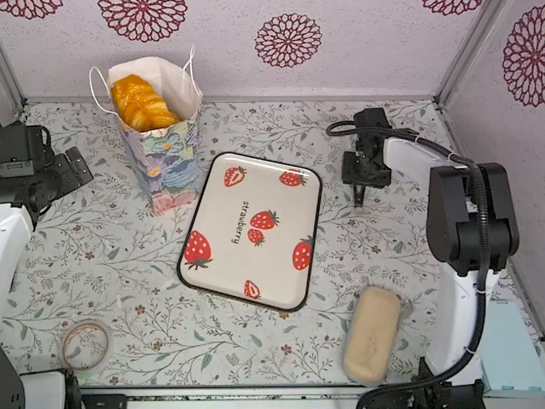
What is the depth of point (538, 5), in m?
0.93
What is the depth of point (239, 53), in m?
1.18
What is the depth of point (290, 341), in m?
0.84
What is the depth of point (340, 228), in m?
0.99
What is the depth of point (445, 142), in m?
1.16
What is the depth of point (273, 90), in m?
1.27
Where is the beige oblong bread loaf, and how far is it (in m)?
(375, 318), 0.838 m
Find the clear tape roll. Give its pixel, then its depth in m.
(87, 341), 0.843 m
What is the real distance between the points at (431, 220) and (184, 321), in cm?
49.3
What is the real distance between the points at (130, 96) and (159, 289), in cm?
39.9
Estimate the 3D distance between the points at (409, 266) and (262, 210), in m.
0.32
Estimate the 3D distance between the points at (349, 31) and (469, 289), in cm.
71.7
